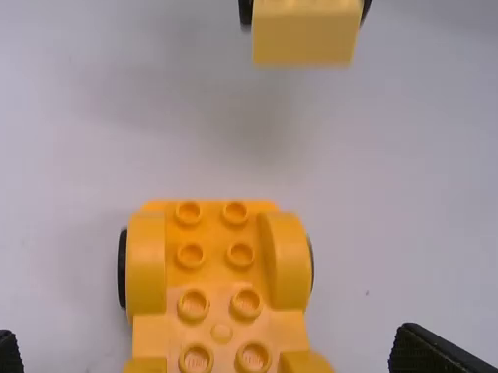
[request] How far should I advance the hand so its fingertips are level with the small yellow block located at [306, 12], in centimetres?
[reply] ~6.2 centimetres
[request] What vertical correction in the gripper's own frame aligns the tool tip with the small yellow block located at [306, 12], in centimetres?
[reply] up by 7.5 centimetres
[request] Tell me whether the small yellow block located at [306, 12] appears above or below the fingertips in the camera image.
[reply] above
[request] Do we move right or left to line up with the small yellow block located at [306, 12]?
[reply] right
